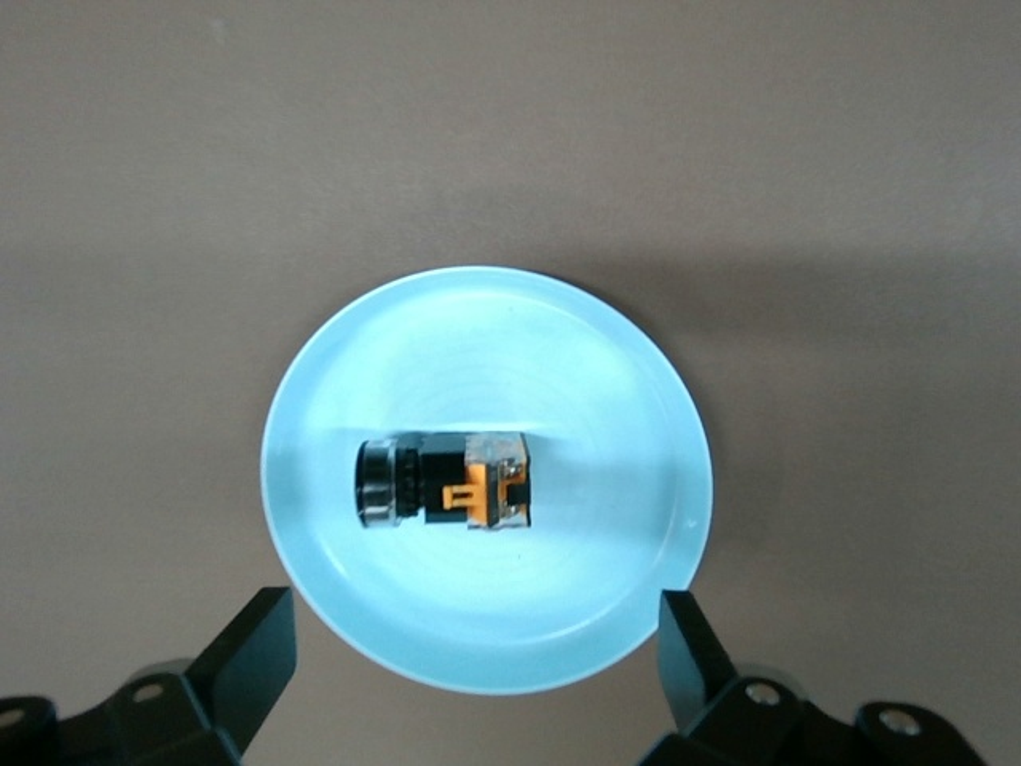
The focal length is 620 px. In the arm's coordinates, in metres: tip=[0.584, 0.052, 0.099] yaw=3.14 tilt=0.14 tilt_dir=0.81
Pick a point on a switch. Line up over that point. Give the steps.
Switch: pixel (444, 482)
Spot straight below the gripper: (505, 520)
Offset right in the image ≈ -0.023 m
Offset up in the image ≈ 0.015 m
Image right, in the arm's axes = (cos(yaw), sin(yaw)) = (cos(3.14), sin(3.14)) = (-1.000, 0.002)
Image up, in the arm's axes = (-sin(yaw), cos(yaw)) = (-0.002, -1.000)
Move = offset right × image right + offset up × image up = -0.023 × (-1.000, 0.002) + 0.015 × (-0.002, -1.000) = (0.023, -0.015) m
Goal = tip + move = (0.584, 0.052) + (0.023, -0.015) = (0.607, 0.037) m
Length of the move = √(0.023² + (-0.015)²) = 0.027 m
Lined up already (within 0.02 m)? 0.027 ≥ 0.02, so no
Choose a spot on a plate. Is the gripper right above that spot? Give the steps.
Plate: pixel (638, 401)
Spot straight below the gripper: (505, 520)
Offset right in the image ≈ 0.052 m
Offset up in the image ≈ 0.040 m
Image right, in the arm's axes = (cos(yaw), sin(yaw)) = (cos(3.14), sin(3.14)) = (-1.000, 0.002)
Image up, in the arm's axes = (-sin(yaw), cos(yaw)) = (-0.002, -1.000)
Move = offset right × image right + offset up × image up = 0.052 × (-1.000, 0.002) + 0.040 × (-0.002, -1.000) = (-0.052, -0.040) m
Goal = tip + move = (0.584, 0.052) + (-0.052, -0.040) = (0.532, 0.012) m
Length of the move = √((-0.052)² + (-0.040)²) = 0.066 m
Lined up (within 0.02 m)? 0.066 ≥ 0.02, so no
